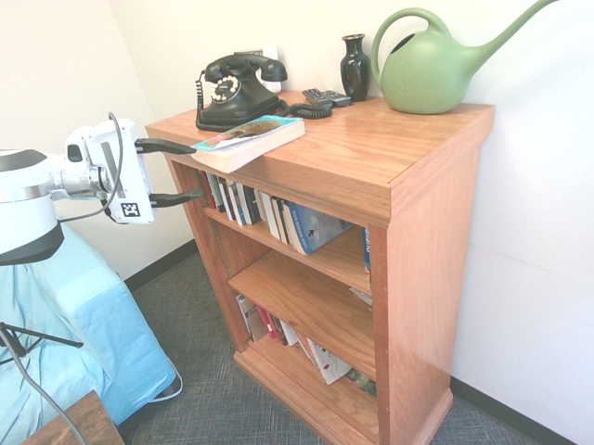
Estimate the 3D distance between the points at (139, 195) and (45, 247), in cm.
17.0
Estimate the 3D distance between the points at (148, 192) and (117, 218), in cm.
7.8
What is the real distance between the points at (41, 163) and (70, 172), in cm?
4.5
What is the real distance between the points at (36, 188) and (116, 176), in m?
0.12
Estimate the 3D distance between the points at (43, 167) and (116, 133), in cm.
12.6
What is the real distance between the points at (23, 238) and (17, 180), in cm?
9.1
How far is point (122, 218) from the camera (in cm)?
70.3
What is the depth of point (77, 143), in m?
0.60
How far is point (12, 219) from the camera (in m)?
0.55
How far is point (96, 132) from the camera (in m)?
0.60
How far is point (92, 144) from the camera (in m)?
0.61
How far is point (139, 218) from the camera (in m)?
0.70
